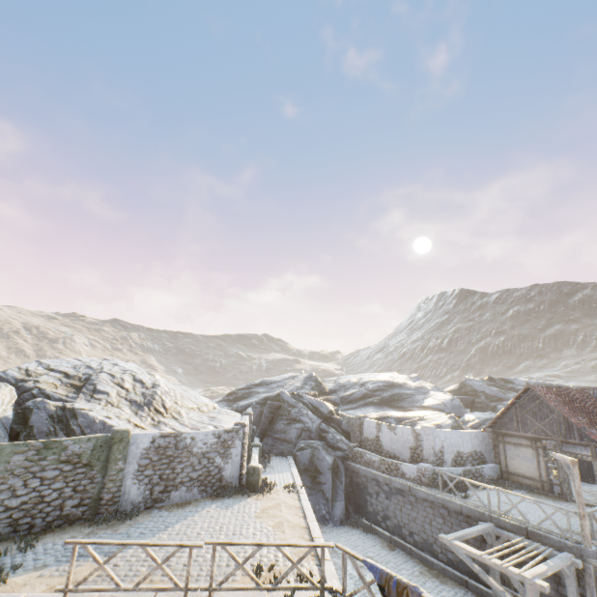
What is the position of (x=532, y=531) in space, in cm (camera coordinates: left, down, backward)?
(-965, 969, -1285)

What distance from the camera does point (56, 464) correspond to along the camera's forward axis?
37.0 feet

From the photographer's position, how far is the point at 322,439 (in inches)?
956

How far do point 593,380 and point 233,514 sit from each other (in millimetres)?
83346

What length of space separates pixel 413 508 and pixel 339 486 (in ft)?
17.8

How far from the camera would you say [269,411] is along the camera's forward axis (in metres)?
26.3

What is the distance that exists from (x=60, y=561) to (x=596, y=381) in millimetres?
88686

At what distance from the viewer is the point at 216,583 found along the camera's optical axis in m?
7.97

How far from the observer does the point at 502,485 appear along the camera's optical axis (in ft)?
61.7

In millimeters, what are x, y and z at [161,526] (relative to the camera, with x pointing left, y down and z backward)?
(5107, 8588, -11442)

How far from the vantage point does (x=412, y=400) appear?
3348 cm

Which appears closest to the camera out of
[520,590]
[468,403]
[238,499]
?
[520,590]

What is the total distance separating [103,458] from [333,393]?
89.4ft

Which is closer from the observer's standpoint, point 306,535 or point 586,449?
point 306,535

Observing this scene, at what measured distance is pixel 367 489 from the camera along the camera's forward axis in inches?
814

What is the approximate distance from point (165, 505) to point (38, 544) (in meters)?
4.51

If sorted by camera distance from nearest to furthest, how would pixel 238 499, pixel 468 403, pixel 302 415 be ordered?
1. pixel 238 499
2. pixel 302 415
3. pixel 468 403

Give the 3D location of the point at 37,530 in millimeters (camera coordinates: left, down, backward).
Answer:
(9121, 8164, -10640)

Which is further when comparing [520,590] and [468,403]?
[468,403]

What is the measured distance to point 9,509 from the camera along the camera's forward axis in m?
10.3

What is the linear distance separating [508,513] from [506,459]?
19.3 feet

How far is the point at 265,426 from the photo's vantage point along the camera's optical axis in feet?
84.8

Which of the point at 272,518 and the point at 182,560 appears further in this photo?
the point at 272,518
